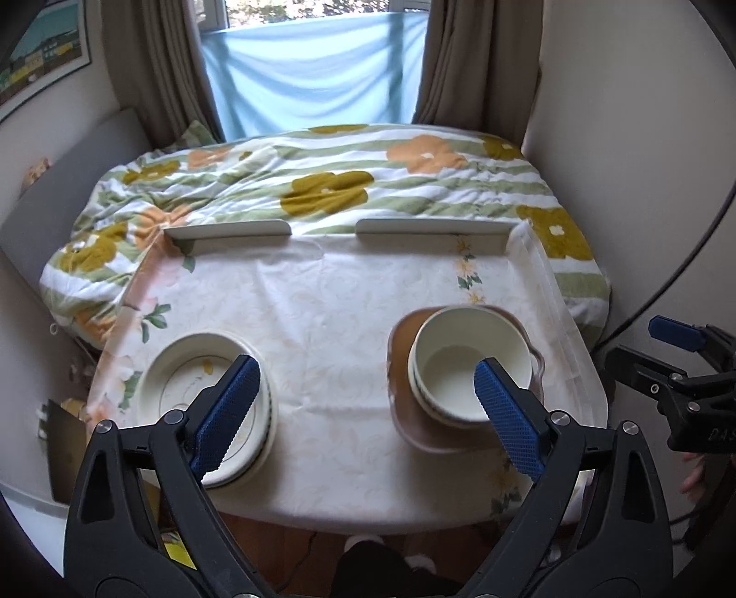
**Question:** Work out whether pixel column 428, row 145 or pixel column 456, row 380 is the more distant one.
**Answer:** pixel column 428, row 145

**Question:** Using depth, how far is pixel column 456, row 380 from pixel column 302, row 115, in millimetres?
**Answer:** 1544

**Question:** dist pixel column 328, row 64 to pixel column 263, row 149, in millimetres?
**Answer:** 640

**Question:** Depth estimate for pixel column 328, row 64, please. Answer in millimetres.
**Answer:** 1131

**Question:** In this photo, does pixel column 263, row 149 lie less than 2400 millimetres from the point the shot was taken from? Yes or no?
**Answer:** yes

**Question:** Pixel column 286, row 267 — depth, in millimetres?
**Answer:** 411

